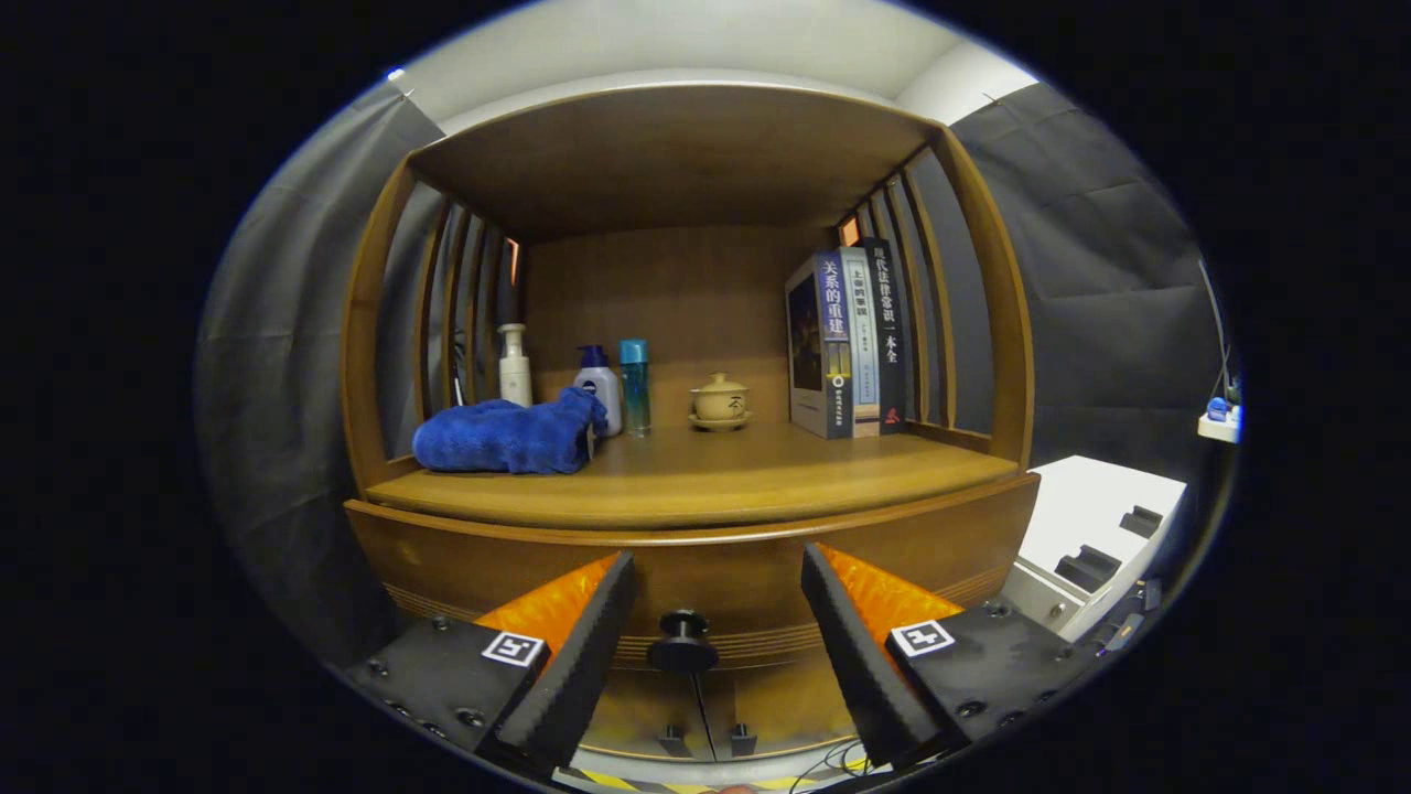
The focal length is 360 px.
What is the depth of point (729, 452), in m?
0.359
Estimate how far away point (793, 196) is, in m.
0.424
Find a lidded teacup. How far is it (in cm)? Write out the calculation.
Position in the image: (720, 399)
Edges: (691, 402), (746, 402)
Size in the image = 746 - 691 = 55 px
True size ≈ 7.4 cm
Distance = focal length · true size / size in the image = 360 · 7.4 / 55 = 48.4 cm
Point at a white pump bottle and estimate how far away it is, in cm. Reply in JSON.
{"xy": [514, 364], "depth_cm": 44.6}
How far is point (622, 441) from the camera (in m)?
0.441
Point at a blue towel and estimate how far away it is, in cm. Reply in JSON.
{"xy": [509, 436], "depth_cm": 26.5}
